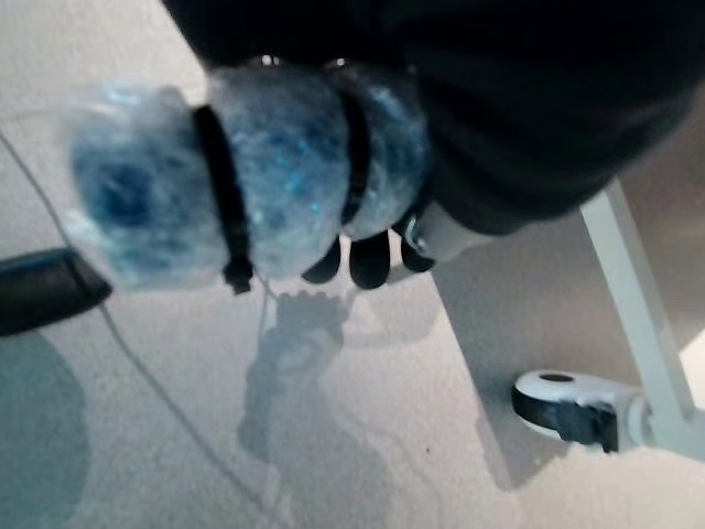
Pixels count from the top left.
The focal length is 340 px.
### Let me know the depth of the point at 111,425. Roughly is fine. Reply in plain English.
Its depth is about 34 centimeters.

### From where this photo was taken, how far away is the point at 167,282? Roughly is fine. Reply in plain English.
That's 10 centimeters.

### Checking: how far is the point at 604,138 from the point at 404,137? Roughly is fine. Reply in plain English.
It comes to 4 centimeters.

